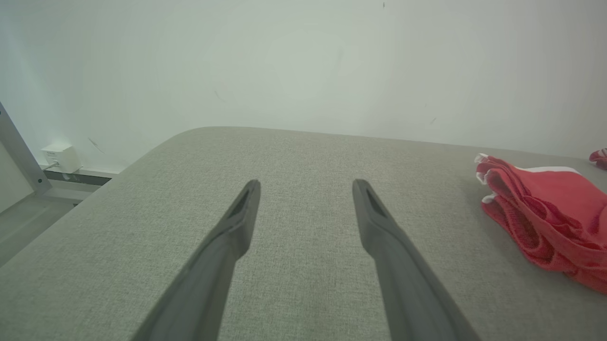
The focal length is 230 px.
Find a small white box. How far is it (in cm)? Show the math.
Position in the image: (59, 158)
Endpoints: (61, 143), (61, 172)
Size in pixels = 172 - 143 = 29 px
True size ≈ 10.0 cm
Distance = focal length * true size / size in pixels = 230 * 10.0 / 29 = 79.3 cm
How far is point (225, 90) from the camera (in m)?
0.615
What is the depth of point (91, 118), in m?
0.691
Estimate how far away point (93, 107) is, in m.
0.673
